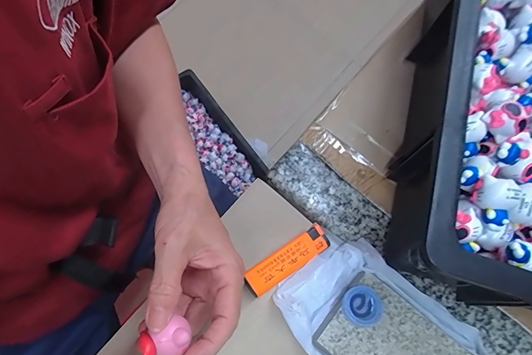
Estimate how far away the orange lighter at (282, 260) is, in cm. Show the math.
Endpoints: (248, 287), (324, 233)
Physical size ≈ 8.0 cm
Apparent size = sqrt((324 - 248)^2 + (287 - 233)^2) = 93 px
Focal length ≈ 350 px
Distance = focal length * physical size / apparent size = 350 * 8.0 / 93 = 30.1 cm
